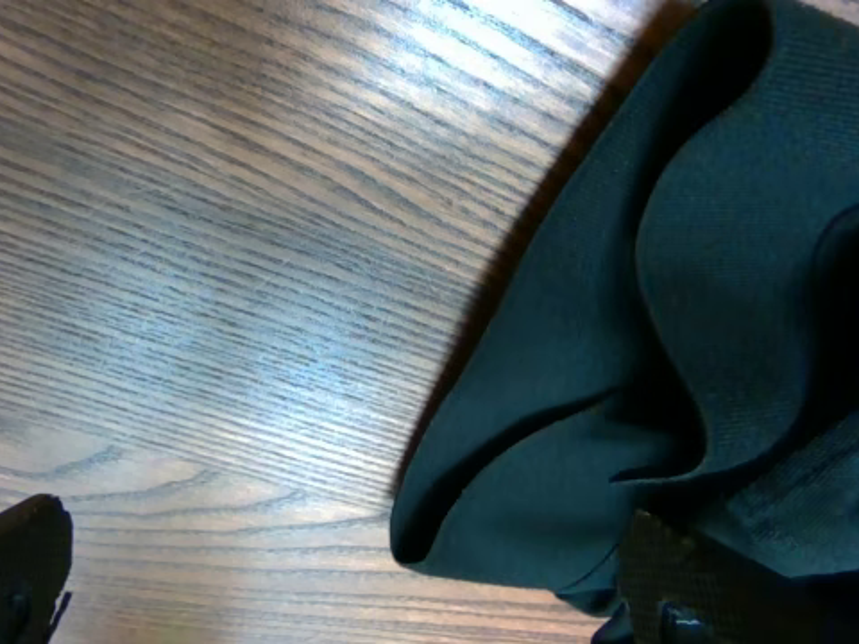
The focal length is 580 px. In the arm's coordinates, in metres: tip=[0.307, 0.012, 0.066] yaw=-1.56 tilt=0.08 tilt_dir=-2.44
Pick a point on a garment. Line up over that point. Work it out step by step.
Garment: at (688, 385)
Spot straight below the gripper: (333, 310)
Gap right in the picture ≈ 0.099 m
Gap up in the picture ≈ -0.017 m
Picture right, in the arm's axes = (cos(yaw), sin(yaw)) = (cos(-1.56), sin(-1.56)) = (0.011, -1.000)
Picture up, in the arm's axes = (-sin(yaw), cos(yaw)) = (1.000, 0.011)
Move = gap right * picture right + gap up * picture up = 0.099 * (0.011, -1.000) + (-0.017) * (1.000, 0.011) = (-0.016, -0.099) m
Target = tip + move = (0.307, 0.012) + (-0.016, -0.099) = (0.291, -0.087) m
Distance to move = sqrt((-0.016)^2 + (-0.099)^2) = 0.100 m
Lined up before the move (within 0.02 m)? 0.100 >= 0.02, so no
